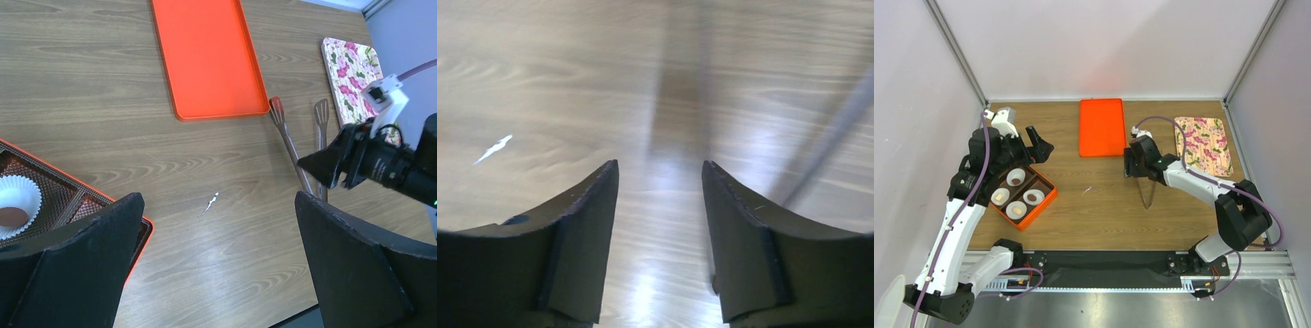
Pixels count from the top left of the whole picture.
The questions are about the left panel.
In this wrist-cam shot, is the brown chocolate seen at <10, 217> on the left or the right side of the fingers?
Pretty sure it's left.
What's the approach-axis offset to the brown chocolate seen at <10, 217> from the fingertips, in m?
Roughly 0.077 meters ahead of the tips.
